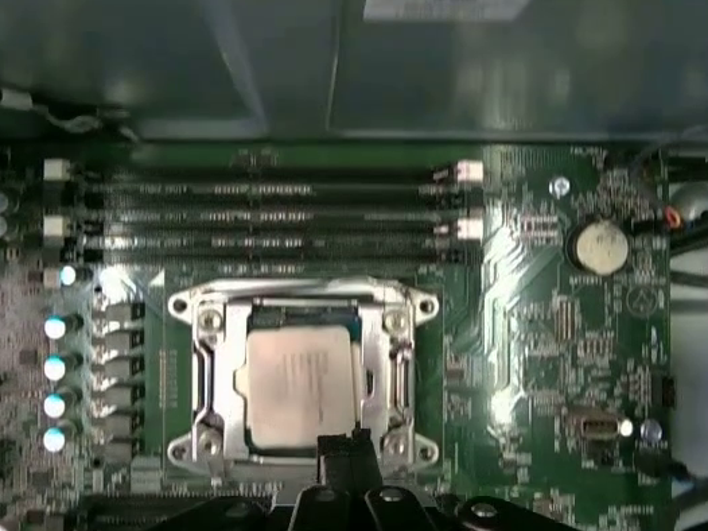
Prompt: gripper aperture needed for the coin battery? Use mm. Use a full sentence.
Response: The width of the coin battery is 23 mm.

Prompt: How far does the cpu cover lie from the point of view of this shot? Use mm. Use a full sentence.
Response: The camera depth at the cpu cover is 198 mm.

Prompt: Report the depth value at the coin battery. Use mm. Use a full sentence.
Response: Relative to the camera, the coin battery sits at a depth of 201 mm.

